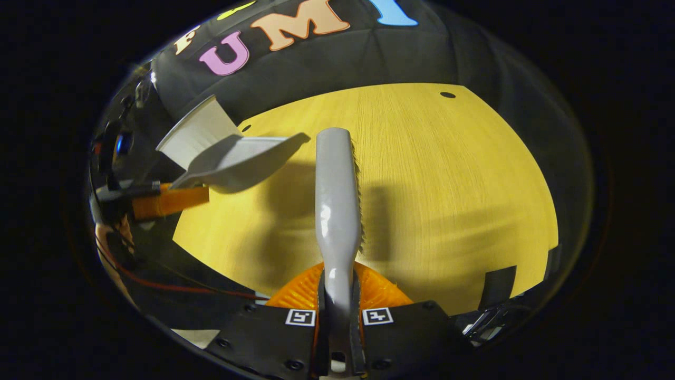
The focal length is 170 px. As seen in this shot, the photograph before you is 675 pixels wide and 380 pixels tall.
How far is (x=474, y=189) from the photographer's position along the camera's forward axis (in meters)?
0.200

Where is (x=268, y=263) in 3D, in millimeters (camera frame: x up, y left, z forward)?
(-105, 106, 254)

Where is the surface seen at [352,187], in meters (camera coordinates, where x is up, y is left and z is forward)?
(0.015, -0.013, 0.119)

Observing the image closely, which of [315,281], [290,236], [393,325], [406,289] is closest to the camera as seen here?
[393,325]

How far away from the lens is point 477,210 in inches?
7.33

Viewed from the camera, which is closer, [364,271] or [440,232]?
[364,271]

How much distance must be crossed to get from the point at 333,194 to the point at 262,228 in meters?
0.219

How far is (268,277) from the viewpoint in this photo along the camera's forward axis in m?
0.242

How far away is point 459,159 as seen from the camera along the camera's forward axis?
0.228 meters

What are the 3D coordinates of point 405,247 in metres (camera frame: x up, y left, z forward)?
(-0.058, -0.091, 0.202)

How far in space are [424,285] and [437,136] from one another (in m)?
0.286

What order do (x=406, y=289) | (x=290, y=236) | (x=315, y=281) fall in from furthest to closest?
(x=290, y=236) → (x=406, y=289) → (x=315, y=281)

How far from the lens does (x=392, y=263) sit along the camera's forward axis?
199 mm

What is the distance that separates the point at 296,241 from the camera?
0.839 ft

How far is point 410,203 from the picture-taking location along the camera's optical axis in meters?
0.224

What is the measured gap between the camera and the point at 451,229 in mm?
190

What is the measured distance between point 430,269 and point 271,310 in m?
0.189

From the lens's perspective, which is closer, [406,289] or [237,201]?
[406,289]

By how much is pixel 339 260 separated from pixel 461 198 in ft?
0.697

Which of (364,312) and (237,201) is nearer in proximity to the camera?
(364,312)

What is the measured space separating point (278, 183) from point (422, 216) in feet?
0.860

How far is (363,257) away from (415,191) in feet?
0.423

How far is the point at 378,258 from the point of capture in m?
0.207
